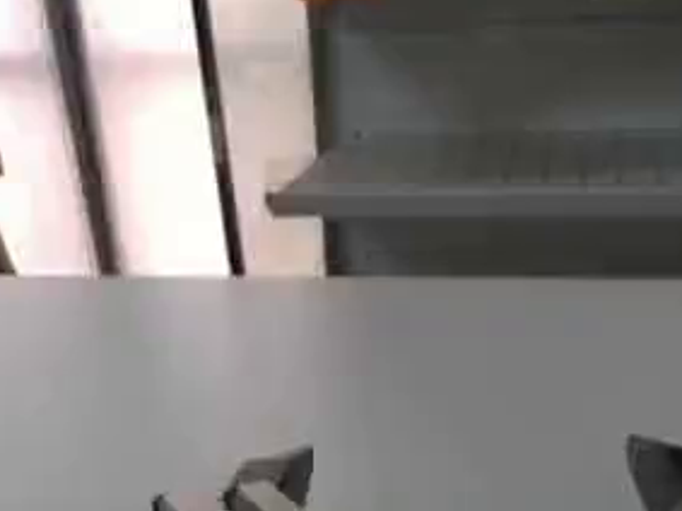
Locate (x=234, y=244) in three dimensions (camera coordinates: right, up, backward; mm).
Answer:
(-147, 14, -1186)

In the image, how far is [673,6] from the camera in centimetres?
133.5

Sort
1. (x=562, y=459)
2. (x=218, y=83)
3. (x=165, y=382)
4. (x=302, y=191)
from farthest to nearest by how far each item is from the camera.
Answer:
(x=302, y=191) → (x=218, y=83) → (x=165, y=382) → (x=562, y=459)

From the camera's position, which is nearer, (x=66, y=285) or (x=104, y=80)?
(x=66, y=285)

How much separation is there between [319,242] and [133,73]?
58.5 centimetres

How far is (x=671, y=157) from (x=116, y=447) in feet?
3.425

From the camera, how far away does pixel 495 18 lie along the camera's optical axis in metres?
1.430

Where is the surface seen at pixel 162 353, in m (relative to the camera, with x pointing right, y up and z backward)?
(-0.118, -0.067, -0.561)

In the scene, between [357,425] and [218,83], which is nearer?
[357,425]

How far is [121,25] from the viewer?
6.334 ft

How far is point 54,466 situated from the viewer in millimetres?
433

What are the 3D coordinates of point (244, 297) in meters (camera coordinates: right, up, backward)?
(-0.074, -0.034, -0.652)

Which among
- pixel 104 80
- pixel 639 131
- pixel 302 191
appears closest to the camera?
pixel 302 191

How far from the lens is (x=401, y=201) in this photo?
3.877 ft

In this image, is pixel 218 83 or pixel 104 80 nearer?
pixel 218 83

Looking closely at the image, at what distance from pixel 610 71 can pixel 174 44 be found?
999 millimetres

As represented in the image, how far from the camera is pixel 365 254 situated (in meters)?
1.616

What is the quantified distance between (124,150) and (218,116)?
96.0cm

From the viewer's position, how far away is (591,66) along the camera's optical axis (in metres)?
1.407

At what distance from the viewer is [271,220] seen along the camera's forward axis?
75.39 inches

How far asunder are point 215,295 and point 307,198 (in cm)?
59.1

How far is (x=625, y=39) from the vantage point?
1.377 metres

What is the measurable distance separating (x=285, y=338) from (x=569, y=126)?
1.052 m
